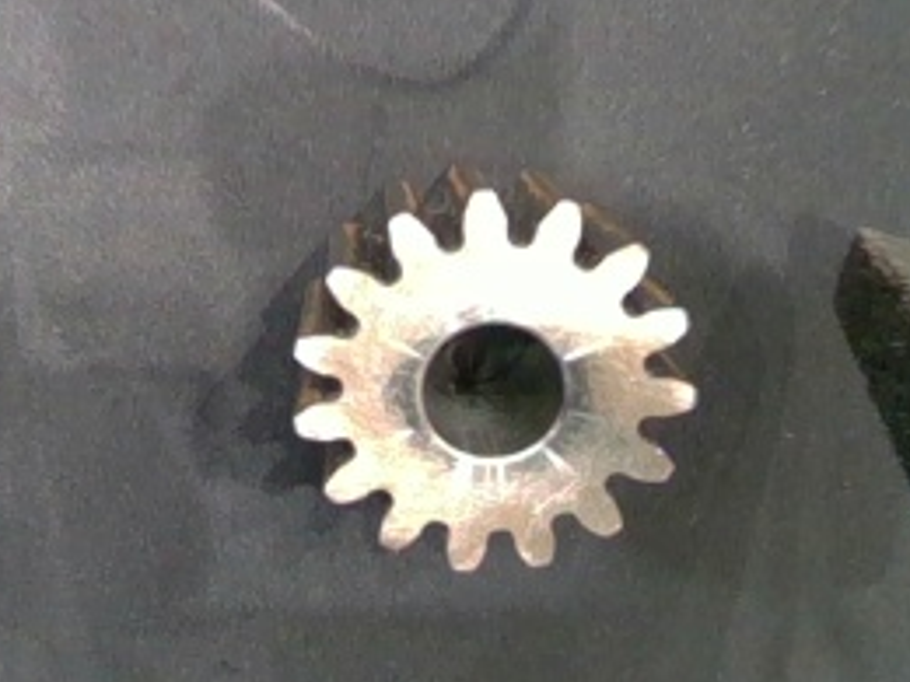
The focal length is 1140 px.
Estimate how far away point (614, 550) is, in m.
0.150
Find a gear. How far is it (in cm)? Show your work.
Pixel: (481, 347)
Opposite edges: (306, 368), (673, 368)
Size in the image = 673 − 306 = 367 px
Physical size ≈ 3.9 cm
Depth = focal length × physical size ÷ size in the image = 1140 × 3.9 ÷ 367 = 12.1 cm
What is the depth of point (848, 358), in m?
0.141
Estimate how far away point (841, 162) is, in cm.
13.5
